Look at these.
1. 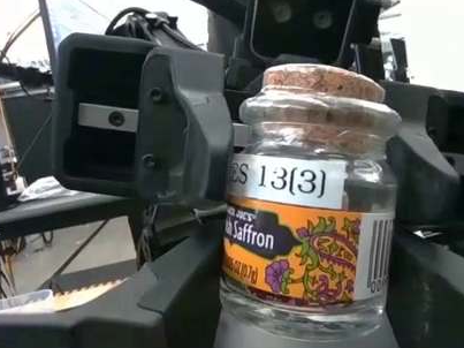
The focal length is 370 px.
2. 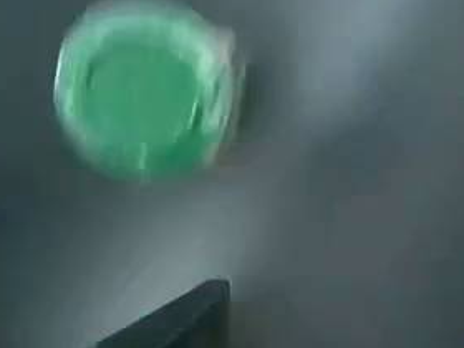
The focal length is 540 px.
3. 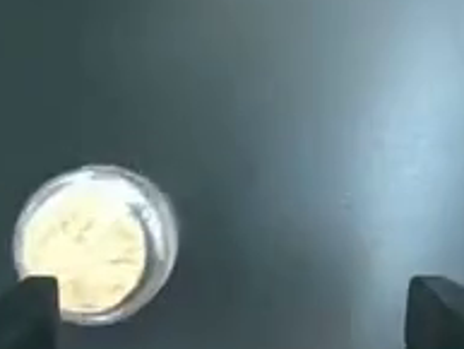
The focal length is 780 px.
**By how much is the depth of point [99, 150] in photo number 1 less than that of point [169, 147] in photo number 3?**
81 mm

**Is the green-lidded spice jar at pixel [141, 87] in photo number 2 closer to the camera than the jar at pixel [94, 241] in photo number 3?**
Yes

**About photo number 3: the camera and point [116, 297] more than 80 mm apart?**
Yes

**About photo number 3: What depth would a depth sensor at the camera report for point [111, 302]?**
185 mm

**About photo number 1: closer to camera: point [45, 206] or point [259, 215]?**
Point [259, 215]

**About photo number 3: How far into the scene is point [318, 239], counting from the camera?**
247 mm

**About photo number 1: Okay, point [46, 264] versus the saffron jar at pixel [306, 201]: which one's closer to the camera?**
The saffron jar at pixel [306, 201]

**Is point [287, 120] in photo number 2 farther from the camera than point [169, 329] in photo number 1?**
Yes

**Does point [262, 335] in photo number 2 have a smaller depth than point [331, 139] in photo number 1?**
No

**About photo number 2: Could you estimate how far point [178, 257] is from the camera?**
270 mm

